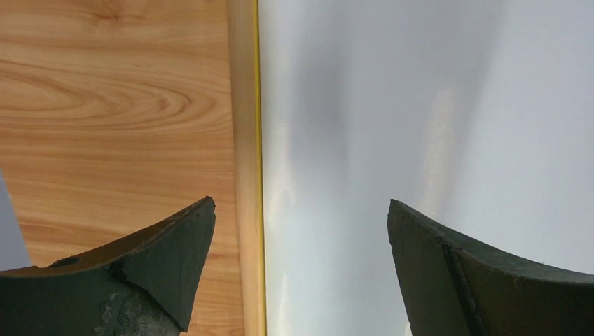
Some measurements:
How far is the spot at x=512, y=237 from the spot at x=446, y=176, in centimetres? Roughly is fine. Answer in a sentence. Measured in 3D, the distance from the spot at x=512, y=237 to the spot at x=446, y=176 is 7 cm.
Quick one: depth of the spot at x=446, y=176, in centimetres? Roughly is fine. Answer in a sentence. The distance from the camera to the spot at x=446, y=176 is 20 cm.
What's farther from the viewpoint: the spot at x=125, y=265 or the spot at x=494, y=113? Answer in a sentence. Out of the spot at x=125, y=265 and the spot at x=494, y=113, the one further from the camera is the spot at x=494, y=113.
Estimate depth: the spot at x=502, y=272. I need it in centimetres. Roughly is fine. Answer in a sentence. As far as I can tell, the spot at x=502, y=272 is 7 cm from the camera.
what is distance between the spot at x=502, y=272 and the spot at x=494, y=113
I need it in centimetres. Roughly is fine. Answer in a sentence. The 3D distance between the spot at x=502, y=272 and the spot at x=494, y=113 comes to 15 cm.
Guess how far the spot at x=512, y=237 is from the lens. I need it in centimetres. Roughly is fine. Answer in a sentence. The camera sees the spot at x=512, y=237 at a depth of 21 cm.
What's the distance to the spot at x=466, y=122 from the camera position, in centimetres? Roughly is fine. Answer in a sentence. The spot at x=466, y=122 is at a depth of 19 cm.
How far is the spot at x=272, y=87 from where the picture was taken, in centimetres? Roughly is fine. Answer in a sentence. The distance between the lens and the spot at x=272, y=87 is 19 cm.
